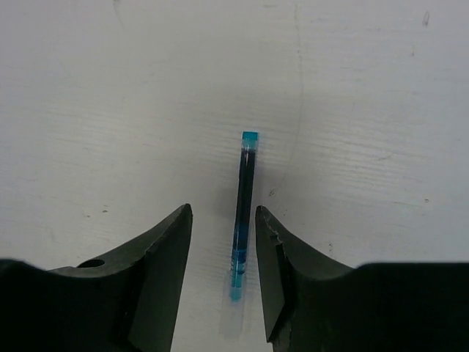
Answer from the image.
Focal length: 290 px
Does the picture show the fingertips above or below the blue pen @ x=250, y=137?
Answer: below
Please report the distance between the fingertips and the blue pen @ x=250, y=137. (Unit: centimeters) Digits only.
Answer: 6
